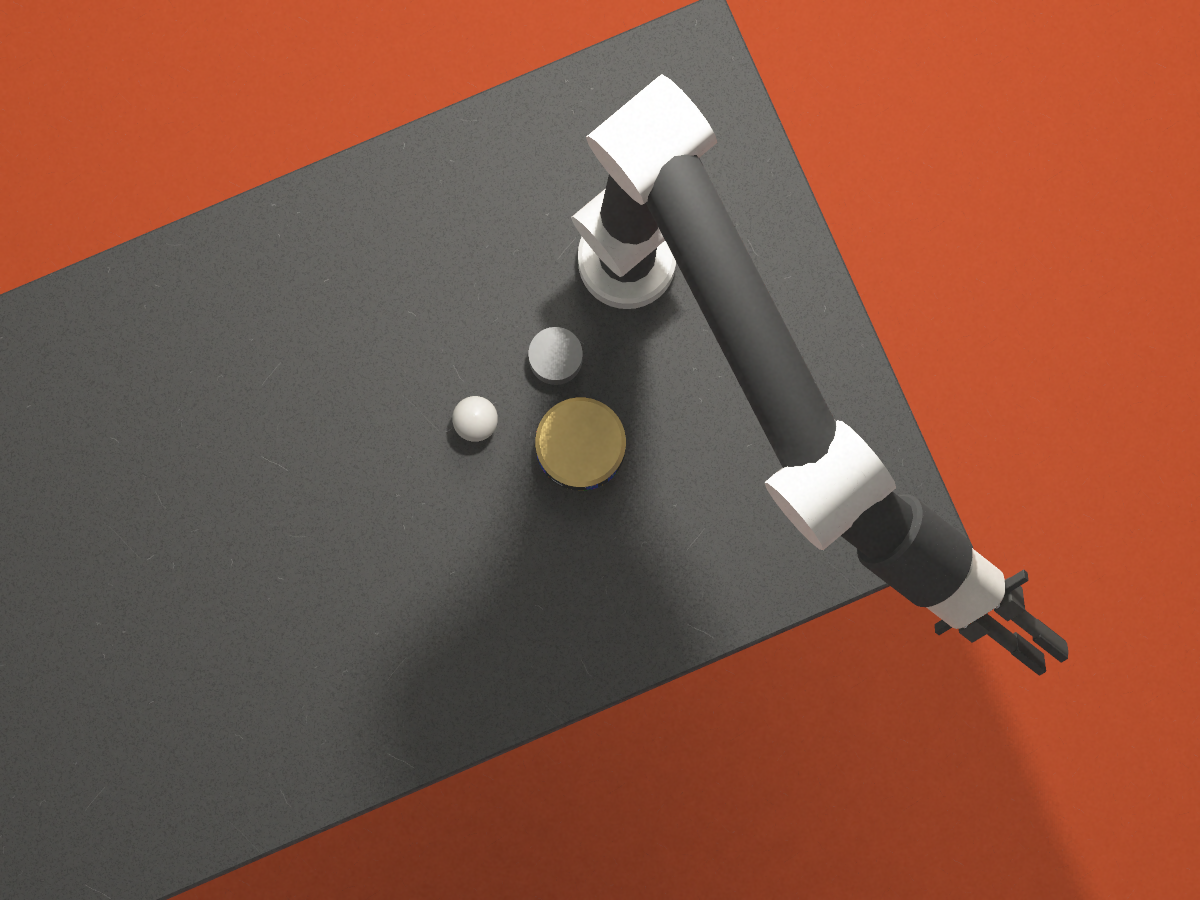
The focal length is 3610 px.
the ball at x=475, y=418 range from camera (m) = 3.38
the cap at x=555, y=355 range from camera (m) = 3.41
the spot at x=617, y=430 range from camera (m) = 3.39
the can at x=580, y=444 range from camera (m) = 3.38
the spot at x=69, y=105 range from camera (m) = 4.31
the spot at x=583, y=245 range from camera (m) = 3.41
depth of the spot at x=178, y=39 (m) = 4.32
